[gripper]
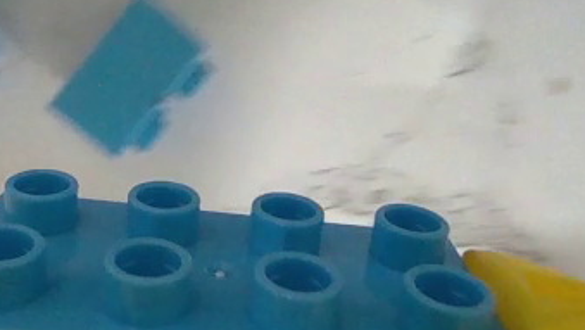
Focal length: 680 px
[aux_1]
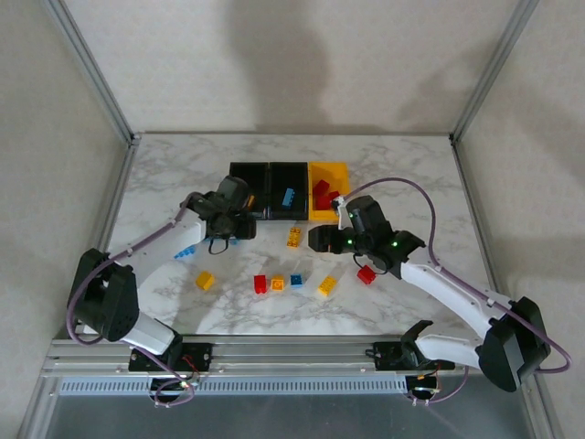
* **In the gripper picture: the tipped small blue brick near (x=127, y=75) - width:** 0.019 m
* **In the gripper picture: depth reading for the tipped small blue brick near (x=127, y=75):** 0.145 m
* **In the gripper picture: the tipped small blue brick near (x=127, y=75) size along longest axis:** 0.031 m
